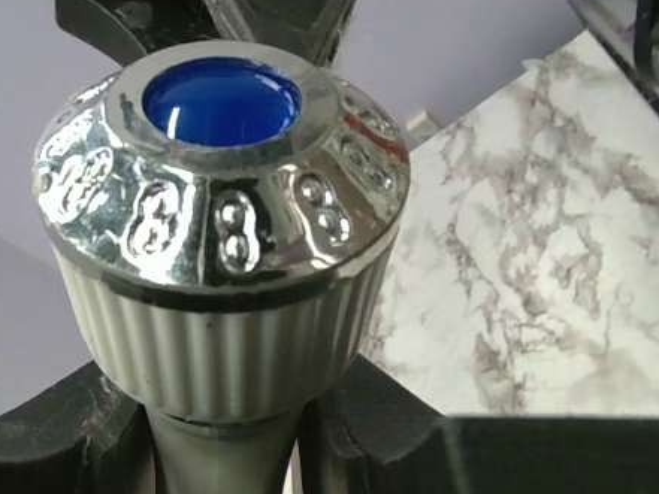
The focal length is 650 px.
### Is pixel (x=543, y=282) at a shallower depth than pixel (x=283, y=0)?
no

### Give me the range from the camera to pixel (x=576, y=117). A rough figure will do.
approx. 63 centimeters

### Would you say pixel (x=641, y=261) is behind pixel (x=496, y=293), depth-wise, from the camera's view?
no

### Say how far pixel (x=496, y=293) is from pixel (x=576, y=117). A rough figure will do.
approx. 20 centimeters

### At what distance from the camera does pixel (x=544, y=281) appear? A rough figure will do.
approx. 55 centimeters

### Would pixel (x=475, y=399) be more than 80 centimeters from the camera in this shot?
no

